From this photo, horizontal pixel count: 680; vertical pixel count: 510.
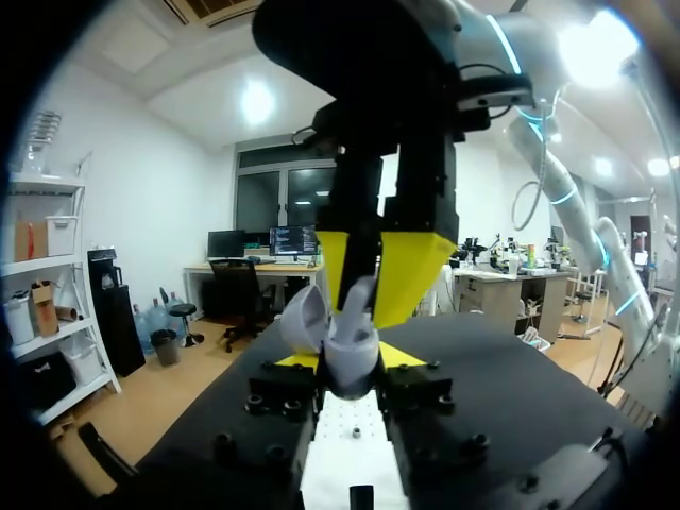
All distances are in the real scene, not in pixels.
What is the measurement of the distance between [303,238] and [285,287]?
1.887ft

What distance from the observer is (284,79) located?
4.844 feet

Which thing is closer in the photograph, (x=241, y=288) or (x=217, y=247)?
(x=241, y=288)

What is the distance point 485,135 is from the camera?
2.36m

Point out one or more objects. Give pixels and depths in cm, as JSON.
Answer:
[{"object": "pale earbud", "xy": [358, 303], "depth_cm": 8.4}]

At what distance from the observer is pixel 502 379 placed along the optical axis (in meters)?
0.29

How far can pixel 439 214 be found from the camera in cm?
6.8

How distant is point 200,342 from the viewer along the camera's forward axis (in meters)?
1.79

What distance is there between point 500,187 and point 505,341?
2934mm

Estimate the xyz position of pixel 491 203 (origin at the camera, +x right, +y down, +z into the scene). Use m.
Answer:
(1.904, -0.758, 2.511)

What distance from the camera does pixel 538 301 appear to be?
1.32 m

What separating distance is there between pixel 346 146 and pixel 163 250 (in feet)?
8.64

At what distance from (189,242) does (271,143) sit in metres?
1.76

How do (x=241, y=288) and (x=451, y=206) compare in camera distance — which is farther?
(x=241, y=288)

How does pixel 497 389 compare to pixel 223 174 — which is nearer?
pixel 497 389

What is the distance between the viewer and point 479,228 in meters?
2.56

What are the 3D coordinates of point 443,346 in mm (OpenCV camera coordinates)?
(216, 201, 457)

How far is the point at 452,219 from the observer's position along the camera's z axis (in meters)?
0.07
